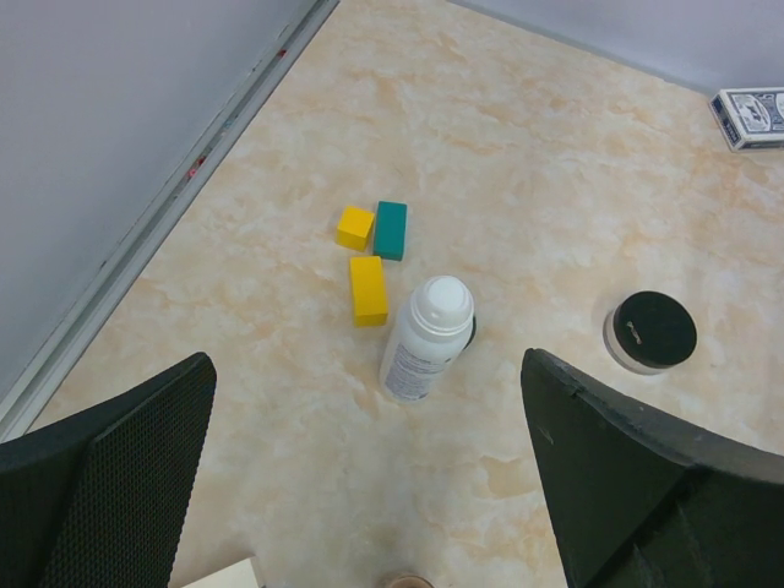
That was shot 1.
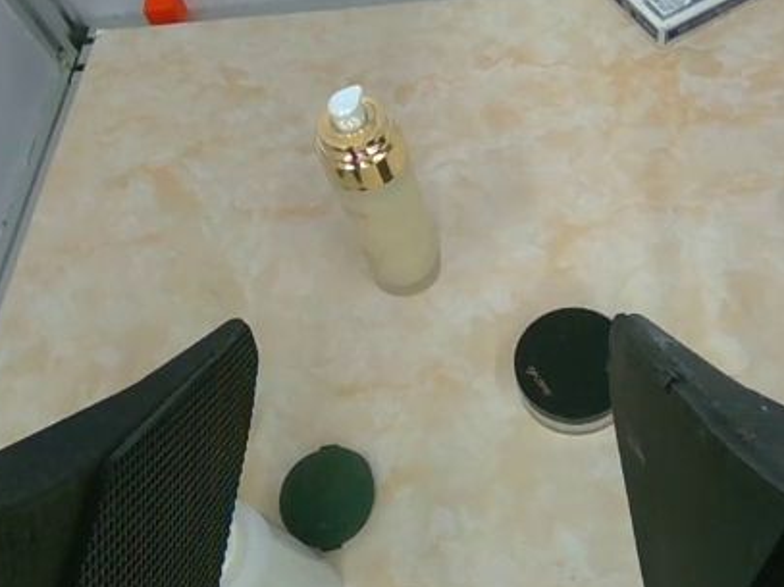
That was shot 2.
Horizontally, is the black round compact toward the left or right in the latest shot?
Right

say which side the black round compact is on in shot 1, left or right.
Right

